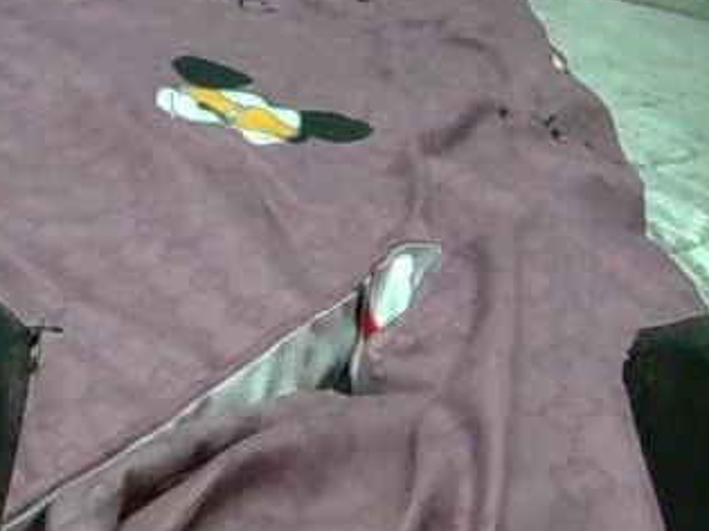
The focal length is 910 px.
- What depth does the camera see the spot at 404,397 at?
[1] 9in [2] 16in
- 1
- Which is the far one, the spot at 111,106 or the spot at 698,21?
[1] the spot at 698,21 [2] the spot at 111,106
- 1
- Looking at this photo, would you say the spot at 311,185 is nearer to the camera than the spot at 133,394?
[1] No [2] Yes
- 1
